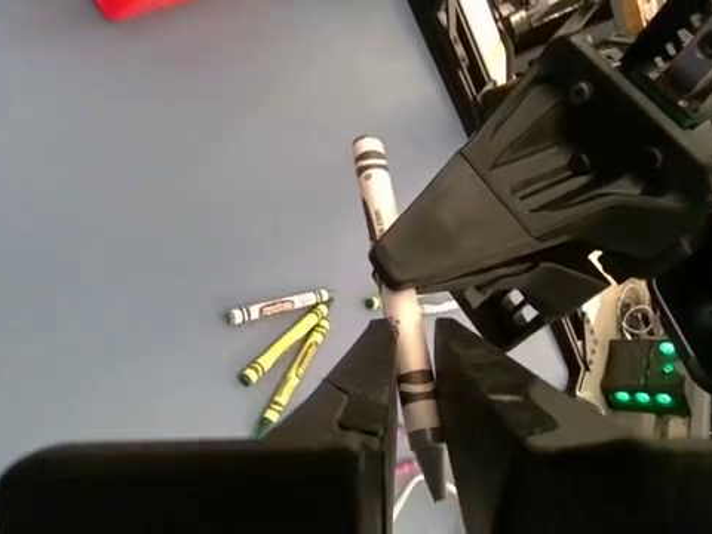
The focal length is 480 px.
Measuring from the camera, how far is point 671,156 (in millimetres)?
114

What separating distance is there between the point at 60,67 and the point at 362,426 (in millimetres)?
259

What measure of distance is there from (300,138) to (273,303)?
0.12m

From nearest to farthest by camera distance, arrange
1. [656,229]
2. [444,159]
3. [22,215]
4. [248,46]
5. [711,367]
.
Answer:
[656,229] < [711,367] < [22,215] < [248,46] < [444,159]

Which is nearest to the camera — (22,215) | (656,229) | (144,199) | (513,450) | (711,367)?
(513,450)

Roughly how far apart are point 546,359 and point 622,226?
54.5 cm

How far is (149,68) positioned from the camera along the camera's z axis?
0.895 ft

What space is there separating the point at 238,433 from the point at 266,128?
19.8cm

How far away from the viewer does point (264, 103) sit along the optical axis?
332 millimetres

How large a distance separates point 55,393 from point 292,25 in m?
0.29

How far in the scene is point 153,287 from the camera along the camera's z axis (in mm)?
259

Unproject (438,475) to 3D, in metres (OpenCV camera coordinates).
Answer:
(0.016, 0.040, 0.092)

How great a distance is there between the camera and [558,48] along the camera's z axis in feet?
0.41

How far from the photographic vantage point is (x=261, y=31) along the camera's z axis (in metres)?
0.34

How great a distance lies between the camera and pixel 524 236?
0.12 m

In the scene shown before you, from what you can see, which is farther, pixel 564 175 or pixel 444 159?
pixel 444 159

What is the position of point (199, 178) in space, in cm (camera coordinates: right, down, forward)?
(-9.3, -5.2, 28.8)

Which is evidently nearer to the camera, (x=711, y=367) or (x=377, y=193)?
(x=377, y=193)

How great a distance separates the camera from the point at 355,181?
1.276 feet

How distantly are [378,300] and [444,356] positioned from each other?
0.30 meters

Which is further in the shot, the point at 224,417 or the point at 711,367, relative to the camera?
the point at 224,417

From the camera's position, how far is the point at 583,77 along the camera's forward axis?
0.406 ft

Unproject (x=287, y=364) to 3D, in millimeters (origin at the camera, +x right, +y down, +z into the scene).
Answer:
(-45, 63, 318)
